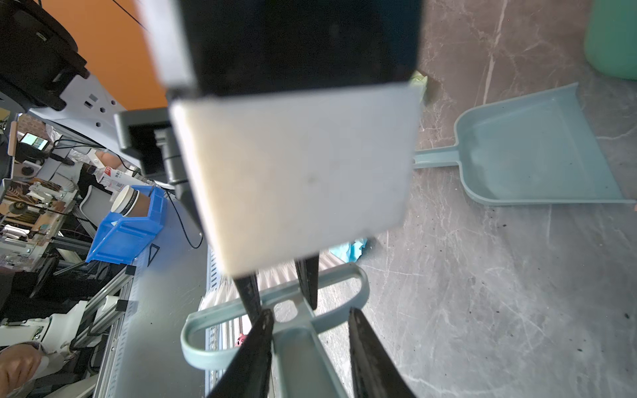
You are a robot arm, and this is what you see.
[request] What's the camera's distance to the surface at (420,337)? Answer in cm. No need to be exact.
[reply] Depth: 23 centimetres.
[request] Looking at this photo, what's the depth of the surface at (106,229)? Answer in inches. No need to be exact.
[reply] I'd estimate 30 inches.
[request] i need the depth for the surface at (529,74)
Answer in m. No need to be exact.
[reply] I'd say 0.27 metres.
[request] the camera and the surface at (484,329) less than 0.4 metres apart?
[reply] Yes.
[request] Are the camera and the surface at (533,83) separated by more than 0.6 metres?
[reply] No.
